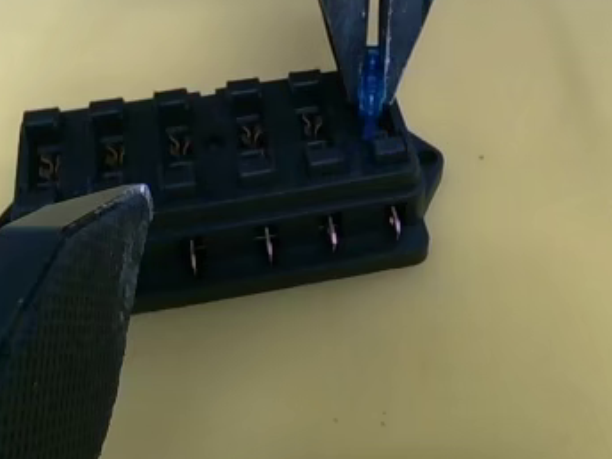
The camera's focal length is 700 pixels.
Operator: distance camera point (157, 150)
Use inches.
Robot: 6.2 in
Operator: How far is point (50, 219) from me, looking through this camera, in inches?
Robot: 3.2 in
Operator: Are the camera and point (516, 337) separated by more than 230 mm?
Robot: No
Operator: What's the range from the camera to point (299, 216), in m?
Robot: 0.153 m
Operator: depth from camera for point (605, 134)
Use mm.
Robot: 179 mm
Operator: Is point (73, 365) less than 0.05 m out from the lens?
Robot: No
